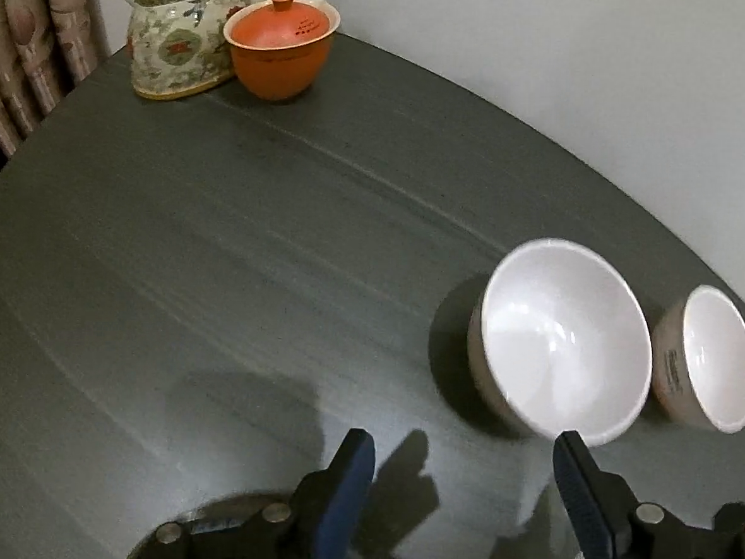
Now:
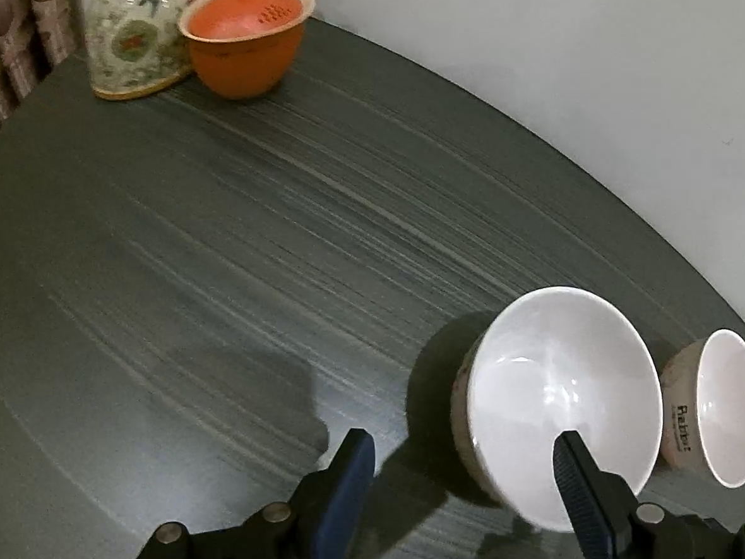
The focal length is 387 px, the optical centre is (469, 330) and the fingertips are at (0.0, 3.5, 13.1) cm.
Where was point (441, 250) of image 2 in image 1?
[452, 221]
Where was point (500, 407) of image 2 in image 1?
[510, 354]
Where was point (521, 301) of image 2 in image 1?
[518, 253]
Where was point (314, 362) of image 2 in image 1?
[346, 320]
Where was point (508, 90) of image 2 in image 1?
[508, 90]
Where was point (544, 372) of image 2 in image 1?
[546, 322]
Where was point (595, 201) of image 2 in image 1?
[589, 184]
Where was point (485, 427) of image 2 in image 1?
[498, 372]
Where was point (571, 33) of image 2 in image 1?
[561, 40]
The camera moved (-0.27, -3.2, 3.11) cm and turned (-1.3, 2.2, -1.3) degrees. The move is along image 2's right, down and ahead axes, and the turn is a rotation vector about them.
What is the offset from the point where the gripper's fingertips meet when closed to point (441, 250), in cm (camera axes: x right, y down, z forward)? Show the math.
Match in image 1: (452, 221)
Lens distortion: small
With the camera's turn undone = (452, 221) rotated by (1.3, -2.2, 1.3) degrees = (440, 211)
Disparity in y = 211 − 250 = -39 px
Pixels from centre = 211 − 330 = -119 px
Depth = (focal length × move down − pixels from centre × move ahead) ÷ disparity = (387 × (-3.2) − (-119) × 3.11) ÷ (-39) = (-1238.4 − (-370.09)) ÷ (-39) = -868.31 ÷ (-39) = 22.3 cm
Right of the camera = (x − centre x) × depth ÷ focal length = (441 − 469) × 22.3 ÷ 387 = -1.6 cm
Down from the camera = (y − centre y) × depth ÷ focal length = (250 − 330) × 22.3 ÷ 387 = -4.6 cm
Offset = (right, down, depth) − fingertips = (-1.6, -4.6, 22.3) − (0.0, 3.5, 13.1) = (-1.6, -8.1, 9.2) cm
Between the fingers? no
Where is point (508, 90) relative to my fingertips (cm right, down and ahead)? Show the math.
Match in image 1: (508, 90)
Lens distortion: too large to triangulate
Depth ≈ 26.8 cm
Right of the camera ≈ 3.2 cm
Down from the camera ≈ -19.4 cm
Offset = (right, down, depth) − fingertips = (3.2, -19.4, 26.8) − (0.0, 3.5, 13.1) = (3.2, -22.9, 13.7) cm
Between the fingers? no
